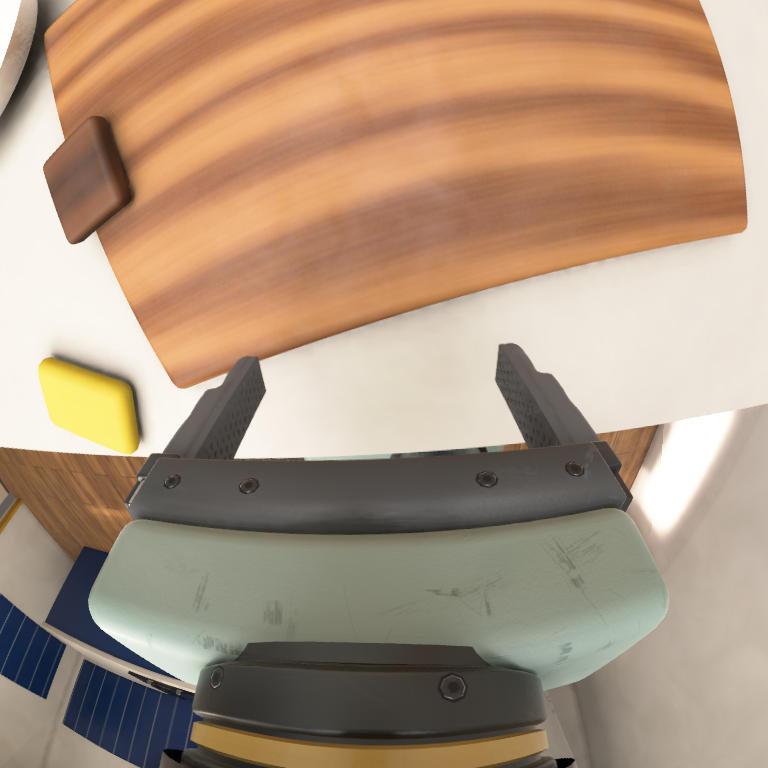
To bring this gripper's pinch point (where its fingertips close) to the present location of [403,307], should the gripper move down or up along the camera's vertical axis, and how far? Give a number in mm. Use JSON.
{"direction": "up", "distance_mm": 37}

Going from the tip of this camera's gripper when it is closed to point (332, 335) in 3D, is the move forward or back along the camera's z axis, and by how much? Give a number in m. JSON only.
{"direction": "forward", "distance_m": 0.055}

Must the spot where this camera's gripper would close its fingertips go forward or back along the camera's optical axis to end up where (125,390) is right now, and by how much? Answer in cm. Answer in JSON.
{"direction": "forward", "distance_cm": 8.1}

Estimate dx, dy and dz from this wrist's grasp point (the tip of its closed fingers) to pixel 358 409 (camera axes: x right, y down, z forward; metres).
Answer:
(-0.016, 0.027, 0.104)

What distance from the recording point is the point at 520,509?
0.204ft

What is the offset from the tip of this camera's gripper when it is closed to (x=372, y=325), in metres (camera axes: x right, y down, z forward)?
(-0.005, -0.031, 0.070)

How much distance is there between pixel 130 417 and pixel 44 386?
0.347 ft

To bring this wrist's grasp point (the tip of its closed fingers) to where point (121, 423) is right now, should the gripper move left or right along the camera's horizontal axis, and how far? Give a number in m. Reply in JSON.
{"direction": "left", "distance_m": 0.223}

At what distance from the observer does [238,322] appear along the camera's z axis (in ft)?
0.68

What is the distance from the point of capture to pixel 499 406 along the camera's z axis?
267 millimetres

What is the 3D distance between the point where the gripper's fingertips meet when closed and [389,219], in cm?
8.3

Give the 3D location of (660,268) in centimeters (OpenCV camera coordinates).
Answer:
(21.0, -8.8, 20.5)

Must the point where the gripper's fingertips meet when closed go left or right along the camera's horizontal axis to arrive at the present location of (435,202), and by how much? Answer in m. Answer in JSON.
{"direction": "right", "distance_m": 0.030}

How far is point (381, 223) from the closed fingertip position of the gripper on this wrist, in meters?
0.08

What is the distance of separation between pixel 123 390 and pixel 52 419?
119 millimetres

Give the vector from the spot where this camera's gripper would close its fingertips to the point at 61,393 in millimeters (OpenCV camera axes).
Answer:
(-291, 16, 68)

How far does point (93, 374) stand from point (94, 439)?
0.07 meters

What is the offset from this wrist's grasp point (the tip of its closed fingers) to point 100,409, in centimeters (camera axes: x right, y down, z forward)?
(-24.1, 2.9, 7.6)

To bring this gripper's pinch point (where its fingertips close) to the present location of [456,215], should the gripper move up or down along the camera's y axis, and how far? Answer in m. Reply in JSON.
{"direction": "up", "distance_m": 0.084}

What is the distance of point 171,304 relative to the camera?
201mm
